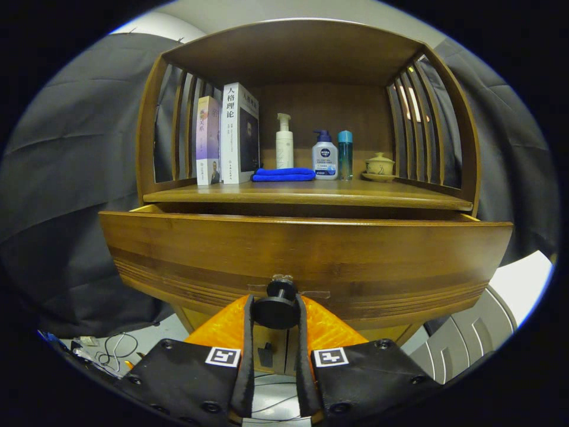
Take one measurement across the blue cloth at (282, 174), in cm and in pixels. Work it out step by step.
Actual size ≈ 13.6 cm
Opposite edges: (253, 175), (314, 174)
Size in pixels = sqrt((314 - 253)^2 + (175 - 174)^2) = 61 px
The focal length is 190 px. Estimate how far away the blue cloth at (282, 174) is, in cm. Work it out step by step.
Depth = focal length * actual size / size in pixels = 190 * 13.6 / 61 = 42.4 cm
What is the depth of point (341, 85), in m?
0.446
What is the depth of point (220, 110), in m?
0.377
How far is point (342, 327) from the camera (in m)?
0.090
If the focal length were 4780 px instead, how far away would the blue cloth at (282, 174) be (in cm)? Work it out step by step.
Depth = focal length * actual size / size in pixels = 4780 * 13.6 / 61 = 1065.7 cm
